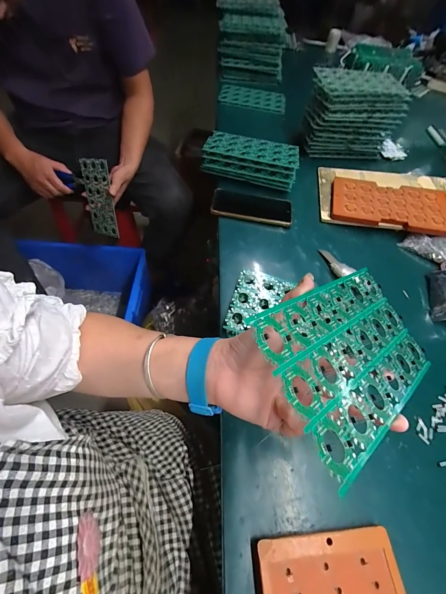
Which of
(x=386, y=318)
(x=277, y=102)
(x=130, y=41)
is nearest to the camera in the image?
(x=386, y=318)

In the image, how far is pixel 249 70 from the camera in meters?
1.031

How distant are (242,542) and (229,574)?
0.029m

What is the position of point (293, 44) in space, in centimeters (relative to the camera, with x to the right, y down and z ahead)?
(31.6, -113.9, 126.3)

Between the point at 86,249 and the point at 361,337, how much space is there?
1051mm

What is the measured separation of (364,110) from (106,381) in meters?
0.822

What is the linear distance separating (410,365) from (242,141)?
0.599 metres

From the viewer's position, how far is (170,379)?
0.271 meters

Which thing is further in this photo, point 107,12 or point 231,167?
point 107,12

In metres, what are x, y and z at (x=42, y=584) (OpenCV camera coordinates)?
(-0.115, 0.183, 0.178)

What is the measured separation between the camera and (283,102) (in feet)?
3.062

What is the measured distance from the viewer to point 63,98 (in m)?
0.805

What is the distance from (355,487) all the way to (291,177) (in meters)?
0.572

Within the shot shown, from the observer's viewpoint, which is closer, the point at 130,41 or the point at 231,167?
the point at 231,167

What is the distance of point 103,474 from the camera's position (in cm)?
26.6

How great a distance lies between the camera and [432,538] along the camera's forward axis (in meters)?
0.314

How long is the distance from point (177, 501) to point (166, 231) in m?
0.813

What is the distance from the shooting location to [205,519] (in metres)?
0.377

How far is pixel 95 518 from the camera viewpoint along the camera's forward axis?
23.6 centimetres

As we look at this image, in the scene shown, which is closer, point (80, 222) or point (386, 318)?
point (386, 318)

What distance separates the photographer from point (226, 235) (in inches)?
21.41

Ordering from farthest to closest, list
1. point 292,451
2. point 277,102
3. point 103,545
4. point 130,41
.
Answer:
point 277,102 → point 130,41 → point 292,451 → point 103,545

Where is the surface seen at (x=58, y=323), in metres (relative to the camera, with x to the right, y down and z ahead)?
(-0.163, 0.027, 0.278)
